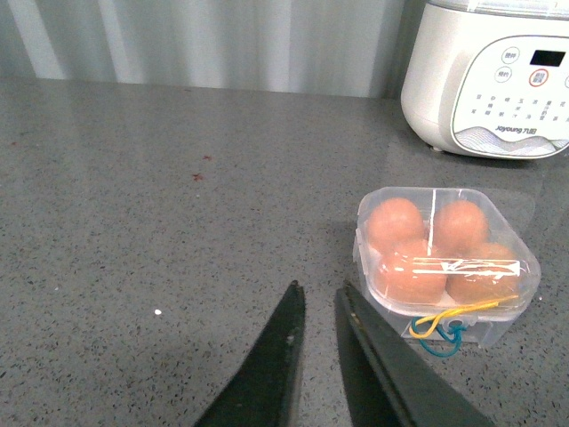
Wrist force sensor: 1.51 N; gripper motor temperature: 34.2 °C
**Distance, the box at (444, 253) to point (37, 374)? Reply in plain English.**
roughly 9.8 in

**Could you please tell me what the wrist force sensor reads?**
1.51 N

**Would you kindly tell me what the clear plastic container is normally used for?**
It is normally used for holding and protecting items such as food.

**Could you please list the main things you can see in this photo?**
A white appliance, a clear container of orange-brown round items, and dark gripper fingers on a grey surface

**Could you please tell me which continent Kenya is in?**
Kenya is in Africa.

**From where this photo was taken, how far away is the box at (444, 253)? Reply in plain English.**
It's roughly 8.4 in from the lens.

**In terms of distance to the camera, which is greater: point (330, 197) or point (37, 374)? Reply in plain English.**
Point (330, 197), it's more distant.

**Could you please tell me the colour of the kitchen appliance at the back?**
Mostly white

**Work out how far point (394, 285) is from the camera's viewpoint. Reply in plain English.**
Close to 8.2 in.

